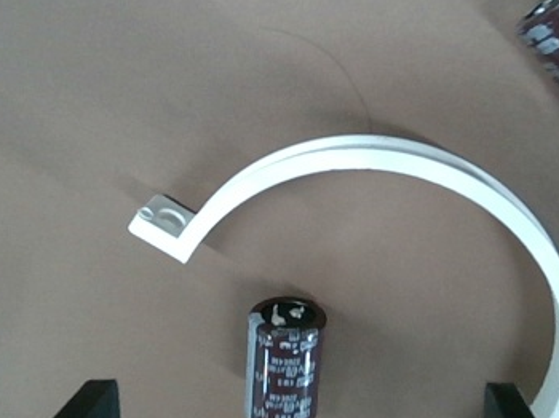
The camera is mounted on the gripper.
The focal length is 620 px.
If a plan requires the white curved strip to be right of the gripper in the camera view, is that requirement met? no
If someone said the camera shows the white curved strip on the gripper's left, would you agree or disagree? agree
